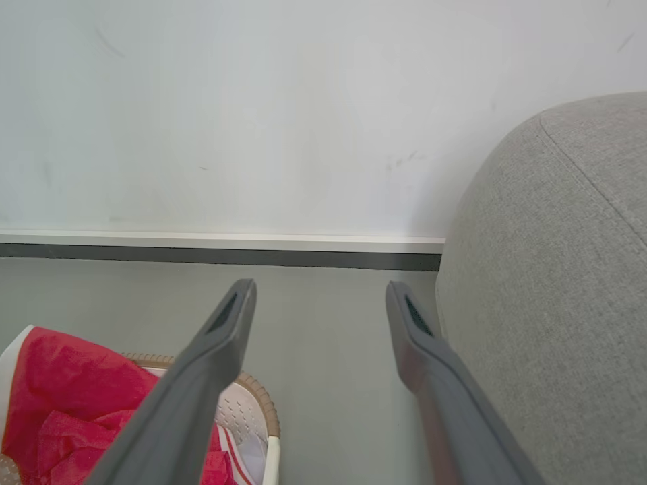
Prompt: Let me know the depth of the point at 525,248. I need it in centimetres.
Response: It's 20.8 cm away.

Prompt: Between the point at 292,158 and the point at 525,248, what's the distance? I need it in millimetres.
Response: They're about 341 mm apart.

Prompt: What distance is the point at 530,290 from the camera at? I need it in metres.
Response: 0.192 m from the camera.

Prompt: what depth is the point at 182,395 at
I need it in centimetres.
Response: 6.6 cm or so.

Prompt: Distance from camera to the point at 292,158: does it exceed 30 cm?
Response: yes

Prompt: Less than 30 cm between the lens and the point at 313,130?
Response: no

